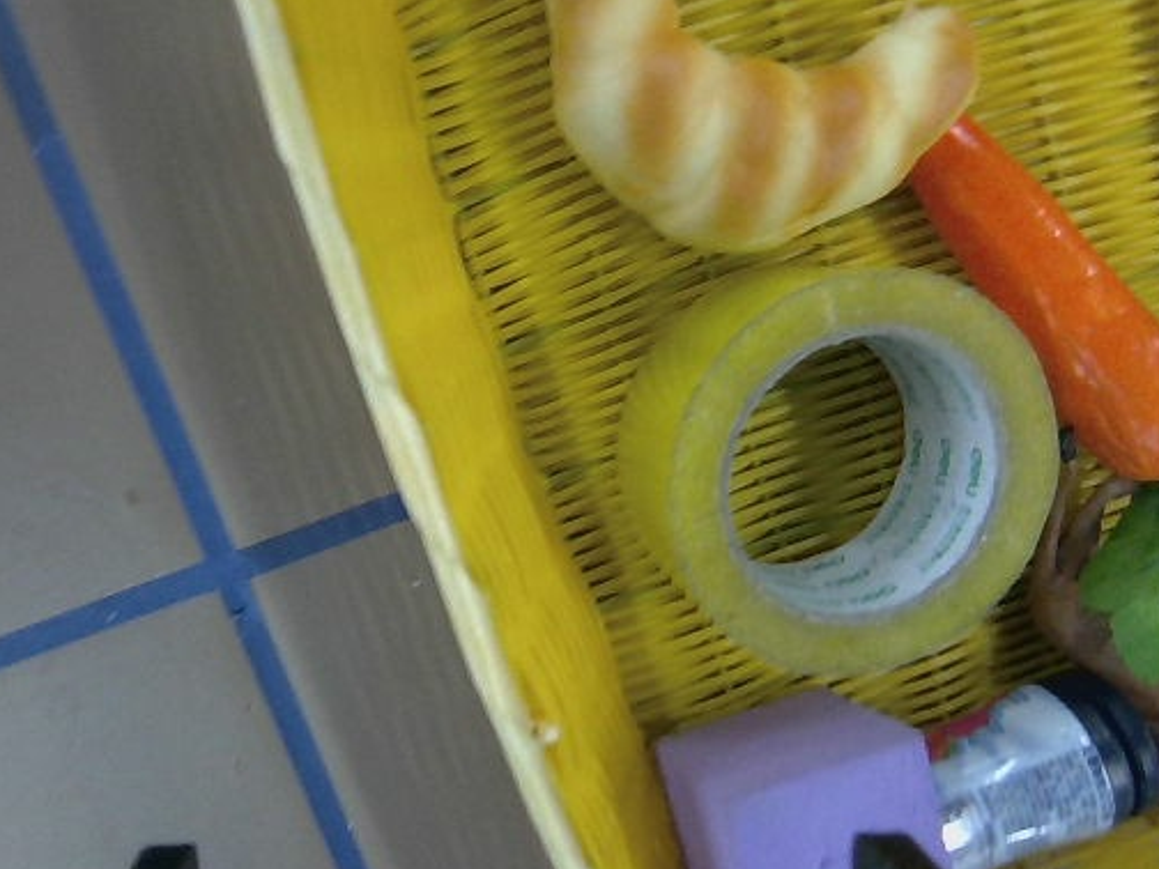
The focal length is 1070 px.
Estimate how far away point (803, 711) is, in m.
0.33
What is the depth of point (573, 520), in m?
0.34
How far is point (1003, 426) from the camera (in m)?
0.29
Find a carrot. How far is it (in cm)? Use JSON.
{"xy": [1019, 247], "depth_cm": 30.4}
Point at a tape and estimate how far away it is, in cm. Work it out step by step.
Location: (872, 603)
Edges: (622, 470), (1056, 470)
Span in pixels = 1056 - 622 = 434 px
True span ~ 11.9 cm
Depth = focal length * true span / span in pixels = 1070 * 11.9 / 434 = 29.3 cm
